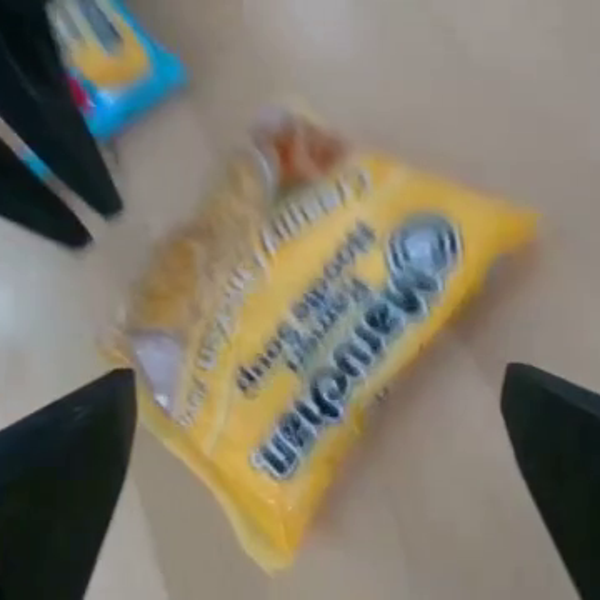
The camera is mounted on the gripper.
Would the yellow packet seen at [320, 359] remain out ahead of the end effector after it moves 13 cm forward? Yes or no?
Answer:
No.
